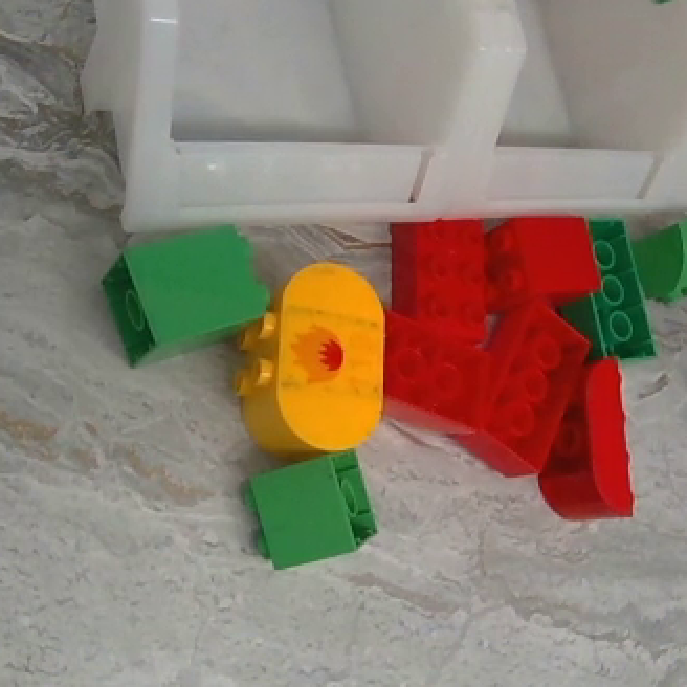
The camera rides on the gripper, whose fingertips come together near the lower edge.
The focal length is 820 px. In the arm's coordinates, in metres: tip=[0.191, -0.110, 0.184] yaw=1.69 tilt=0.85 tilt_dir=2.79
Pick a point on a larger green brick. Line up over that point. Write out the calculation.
Larger green brick: at (610, 319)
Spot straight below the gripper: (74, 618)
Offset right in the picture ≈ 0.200 m
Offset up in the picture ≈ 0.117 m
Picture right, in the arm's axes = (cos(yaw), sin(yaw)) = (cos(1.69), sin(1.69)) = (-0.119, 0.993)
Picture up, in the arm's axes = (-sin(yaw), cos(yaw)) = (-0.993, -0.119)
Move = offset right × picture right + offset up × picture up = 0.200 × (-0.119, 0.993) + 0.117 × (-0.993, -0.119) = (-0.140, 0.185) m
Target = tip + move = (0.191, -0.110) + (-0.140, 0.185) = (0.051, 0.075) m
Length of the move = √((-0.140)² + 0.185²) = 0.232 m
Lined up to begin with (within 0.02 m)? 0.232 ≥ 0.02, so no
